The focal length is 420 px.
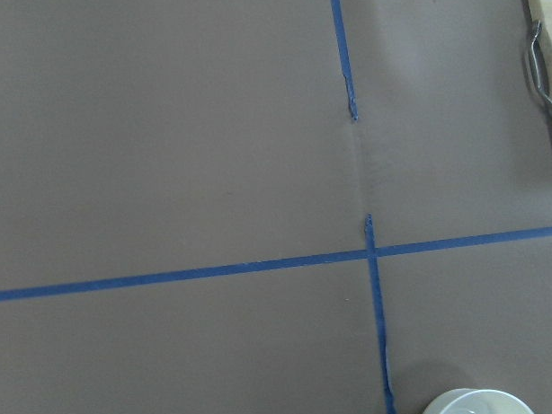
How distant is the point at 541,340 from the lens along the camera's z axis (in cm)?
45.3

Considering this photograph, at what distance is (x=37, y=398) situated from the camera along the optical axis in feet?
1.290

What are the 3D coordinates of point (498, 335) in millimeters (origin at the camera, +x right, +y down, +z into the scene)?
(238, 138, 448)

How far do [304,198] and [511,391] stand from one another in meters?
0.299

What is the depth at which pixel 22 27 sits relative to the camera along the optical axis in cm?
44.2

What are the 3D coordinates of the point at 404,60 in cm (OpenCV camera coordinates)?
(14.7, -16.8, 48.2)

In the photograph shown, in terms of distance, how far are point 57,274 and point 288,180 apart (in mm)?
251

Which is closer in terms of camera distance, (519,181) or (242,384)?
(242,384)

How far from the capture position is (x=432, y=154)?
46.9cm

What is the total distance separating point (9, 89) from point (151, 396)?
346 millimetres

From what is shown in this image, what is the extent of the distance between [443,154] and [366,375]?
0.254m

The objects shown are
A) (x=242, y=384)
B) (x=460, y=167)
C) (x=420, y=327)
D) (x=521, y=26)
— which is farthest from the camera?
(x=521, y=26)

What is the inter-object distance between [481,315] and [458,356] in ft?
0.165

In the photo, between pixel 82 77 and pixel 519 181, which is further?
pixel 519 181

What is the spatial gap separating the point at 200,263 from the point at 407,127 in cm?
27.1

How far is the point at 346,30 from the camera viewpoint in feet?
1.573

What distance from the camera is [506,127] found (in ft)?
1.585

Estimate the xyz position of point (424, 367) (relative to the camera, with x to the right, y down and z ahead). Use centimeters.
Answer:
(15.4, 16.7, 43.5)

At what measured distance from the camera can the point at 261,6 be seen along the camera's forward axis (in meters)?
0.473

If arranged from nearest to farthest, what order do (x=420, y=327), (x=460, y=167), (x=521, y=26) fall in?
(x=420, y=327) → (x=460, y=167) → (x=521, y=26)

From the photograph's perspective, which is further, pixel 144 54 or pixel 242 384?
pixel 144 54

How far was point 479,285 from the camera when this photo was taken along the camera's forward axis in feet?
1.490

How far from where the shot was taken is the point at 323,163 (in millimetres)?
455
